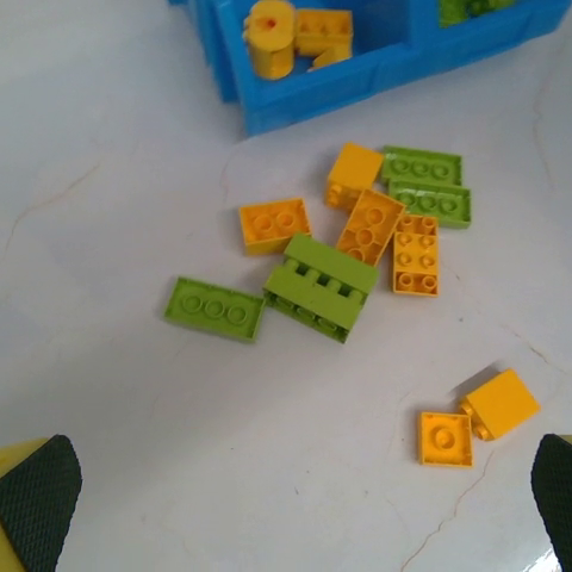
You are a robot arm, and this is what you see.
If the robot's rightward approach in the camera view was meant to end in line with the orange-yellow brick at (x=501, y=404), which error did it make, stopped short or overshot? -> Stopped short
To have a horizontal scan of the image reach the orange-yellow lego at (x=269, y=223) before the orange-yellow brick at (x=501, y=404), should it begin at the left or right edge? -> Left
